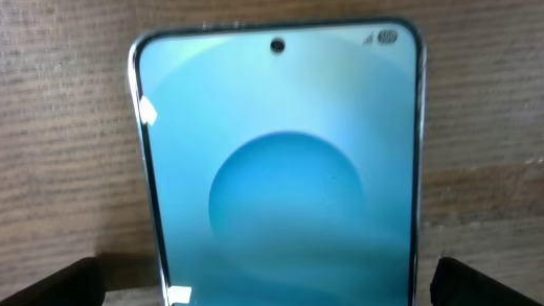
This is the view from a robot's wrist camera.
**Question:** Compute the depth of the point at x=381, y=168 in camera coordinates. No need to be exact.
**Answer:** about 9 cm

**Question:** From the camera, how far is the point at x=392, y=225? No need to be exact.
**Answer:** about 10 cm

**Question:** Could you estimate how far the point at x=272, y=289 is from the camera? No need to be exact.
**Answer:** about 10 cm

**Question:** depth from camera for the point at x=216, y=63
No need to be exact.
**Answer:** about 8 cm

**Question:** Camera distance of the point at x=370, y=19? No need to be exact.
**Answer:** about 9 cm

